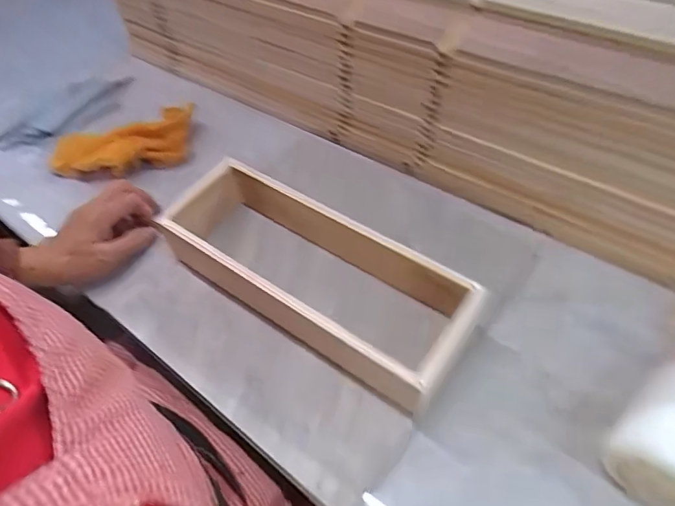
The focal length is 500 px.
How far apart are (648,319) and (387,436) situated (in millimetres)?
254

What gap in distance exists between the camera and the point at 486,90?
1.392ft

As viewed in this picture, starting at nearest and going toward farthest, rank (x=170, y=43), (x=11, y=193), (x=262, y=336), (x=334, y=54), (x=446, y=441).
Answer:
(x=446, y=441) < (x=262, y=336) < (x=334, y=54) < (x=11, y=193) < (x=170, y=43)

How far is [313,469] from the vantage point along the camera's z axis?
1.237 feet

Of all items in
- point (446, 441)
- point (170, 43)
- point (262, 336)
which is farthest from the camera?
point (170, 43)

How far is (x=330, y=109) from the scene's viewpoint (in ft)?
1.851

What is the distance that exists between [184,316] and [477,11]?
0.380 m

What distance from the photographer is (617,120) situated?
1.239ft

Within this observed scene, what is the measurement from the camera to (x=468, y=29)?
0.434 m

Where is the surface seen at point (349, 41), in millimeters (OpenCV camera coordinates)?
(11, -199, 469)

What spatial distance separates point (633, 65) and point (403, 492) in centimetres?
36.3

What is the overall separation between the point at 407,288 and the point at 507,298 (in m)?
0.097

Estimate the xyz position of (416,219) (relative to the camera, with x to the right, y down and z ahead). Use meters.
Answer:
(0.092, -0.040, 0.588)

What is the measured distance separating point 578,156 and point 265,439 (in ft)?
1.134

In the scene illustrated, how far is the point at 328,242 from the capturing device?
483 mm

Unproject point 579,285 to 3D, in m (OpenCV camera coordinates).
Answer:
(0.223, 0.030, 0.462)

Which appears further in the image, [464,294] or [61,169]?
[61,169]

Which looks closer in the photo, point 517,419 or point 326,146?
point 517,419

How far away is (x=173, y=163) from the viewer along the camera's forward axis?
60.2cm

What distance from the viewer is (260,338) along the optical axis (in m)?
0.447

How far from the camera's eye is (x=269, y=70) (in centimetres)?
58.2

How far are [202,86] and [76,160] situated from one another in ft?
0.650

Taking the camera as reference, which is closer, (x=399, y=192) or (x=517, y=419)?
(x=517, y=419)
